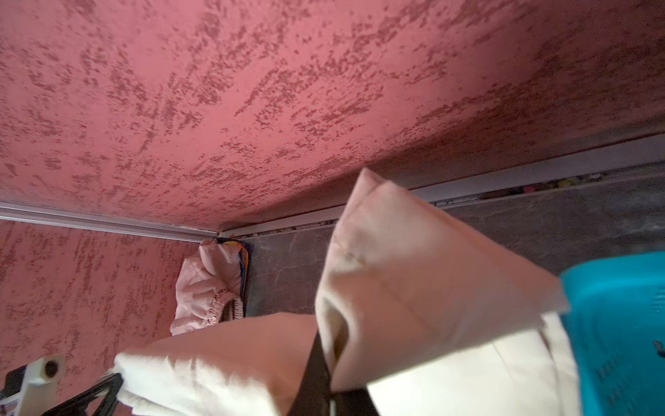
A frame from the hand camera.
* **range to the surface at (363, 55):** 12.7cm
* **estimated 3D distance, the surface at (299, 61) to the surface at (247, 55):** 2.8cm
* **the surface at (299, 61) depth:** 13.1cm
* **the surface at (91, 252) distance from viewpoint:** 60.9cm
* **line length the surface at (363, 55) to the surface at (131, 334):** 86.4cm
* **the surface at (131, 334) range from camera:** 63.8cm
